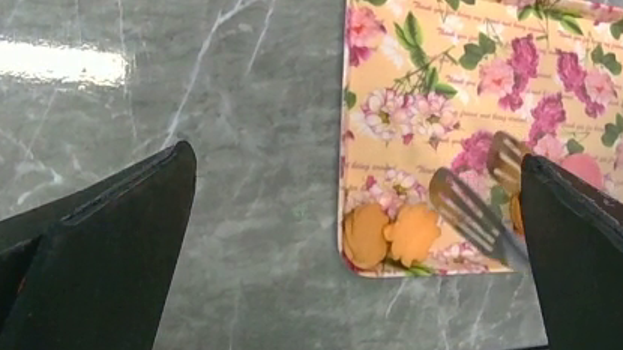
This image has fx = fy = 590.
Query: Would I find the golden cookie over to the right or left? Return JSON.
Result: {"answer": "right"}
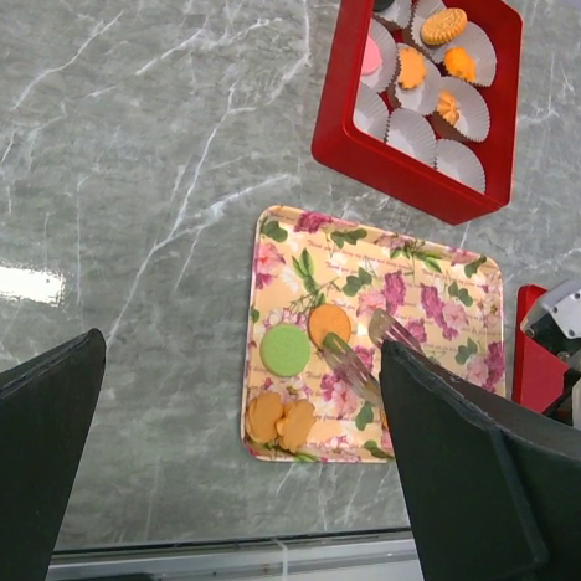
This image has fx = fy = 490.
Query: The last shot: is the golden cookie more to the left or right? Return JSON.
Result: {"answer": "right"}
